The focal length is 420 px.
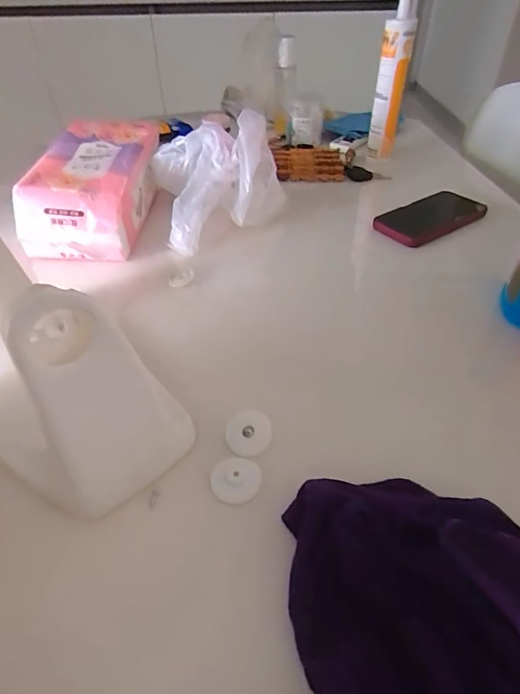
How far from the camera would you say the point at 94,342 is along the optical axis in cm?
23.0

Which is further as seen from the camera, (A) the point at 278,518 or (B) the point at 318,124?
(B) the point at 318,124

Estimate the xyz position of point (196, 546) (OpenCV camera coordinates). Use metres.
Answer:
(-0.042, 0.133, 0.280)

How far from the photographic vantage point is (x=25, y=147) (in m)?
1.766

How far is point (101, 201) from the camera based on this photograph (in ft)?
1.653

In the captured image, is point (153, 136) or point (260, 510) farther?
point (153, 136)

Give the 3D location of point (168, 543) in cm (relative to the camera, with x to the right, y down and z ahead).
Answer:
(-6.1, 13.2, 28.2)

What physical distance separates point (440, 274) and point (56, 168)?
514 millimetres

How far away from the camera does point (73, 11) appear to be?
1.452 meters

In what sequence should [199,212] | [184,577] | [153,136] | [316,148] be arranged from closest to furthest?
[184,577], [199,212], [153,136], [316,148]

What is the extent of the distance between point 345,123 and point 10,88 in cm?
147.0

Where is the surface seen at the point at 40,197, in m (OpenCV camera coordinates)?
(-0.263, -0.179, 0.504)

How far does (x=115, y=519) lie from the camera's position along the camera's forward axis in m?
0.293

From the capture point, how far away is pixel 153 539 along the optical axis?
28.4 centimetres

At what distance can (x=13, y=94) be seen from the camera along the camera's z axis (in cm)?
163.2

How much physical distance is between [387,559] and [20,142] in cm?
208.6

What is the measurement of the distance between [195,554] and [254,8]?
163.0 centimetres

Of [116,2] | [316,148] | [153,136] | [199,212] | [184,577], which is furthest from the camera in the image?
[116,2]

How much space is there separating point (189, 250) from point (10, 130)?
167.2 centimetres

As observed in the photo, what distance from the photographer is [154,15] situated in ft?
4.650

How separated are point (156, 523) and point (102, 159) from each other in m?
0.492

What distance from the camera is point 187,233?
53.0 centimetres

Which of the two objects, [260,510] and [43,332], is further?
[260,510]
